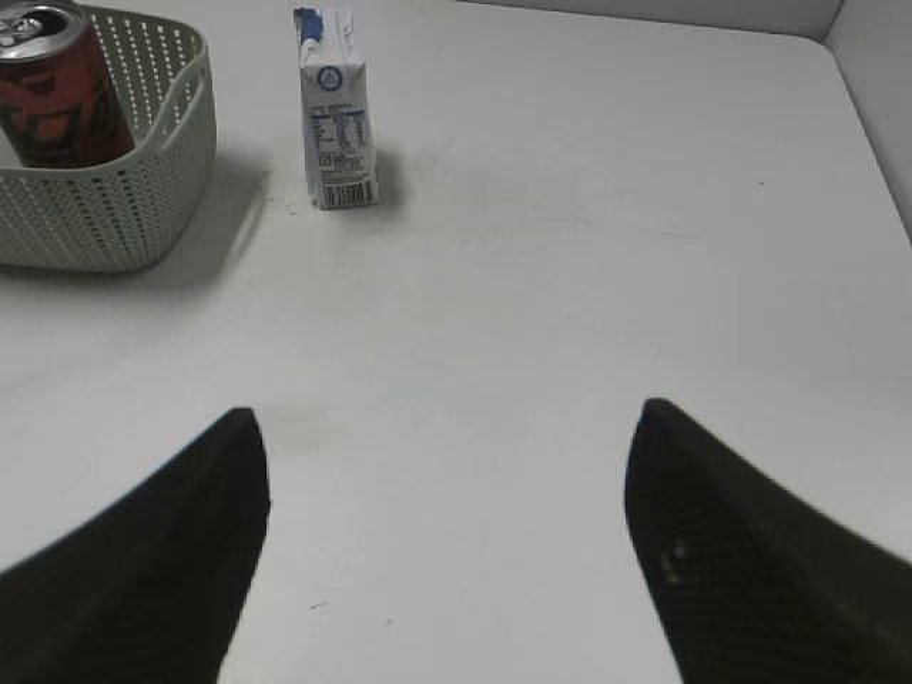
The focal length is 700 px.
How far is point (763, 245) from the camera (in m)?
0.458
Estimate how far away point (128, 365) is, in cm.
38.3
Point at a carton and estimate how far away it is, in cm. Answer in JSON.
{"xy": [337, 107], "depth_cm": 40.4}
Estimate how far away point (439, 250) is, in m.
0.445
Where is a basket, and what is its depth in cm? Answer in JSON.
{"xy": [116, 171], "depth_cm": 35.3}
